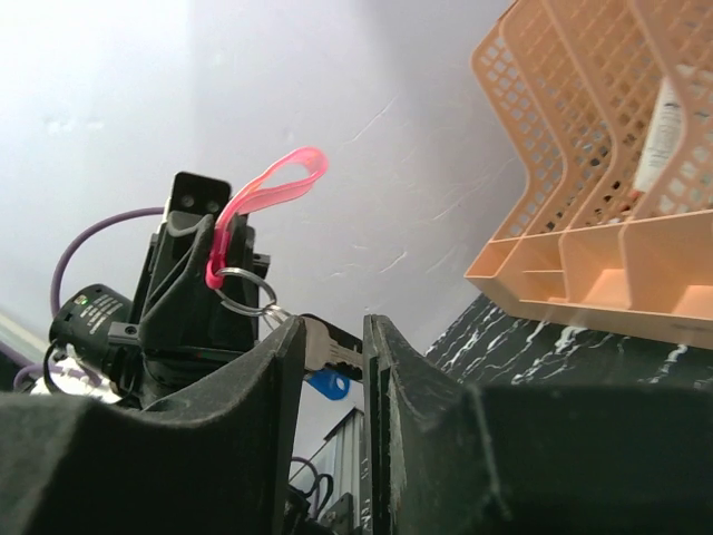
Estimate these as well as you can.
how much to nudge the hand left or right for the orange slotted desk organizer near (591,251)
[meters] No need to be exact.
right: 0.25

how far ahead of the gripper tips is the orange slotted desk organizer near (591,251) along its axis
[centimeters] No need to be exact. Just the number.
22

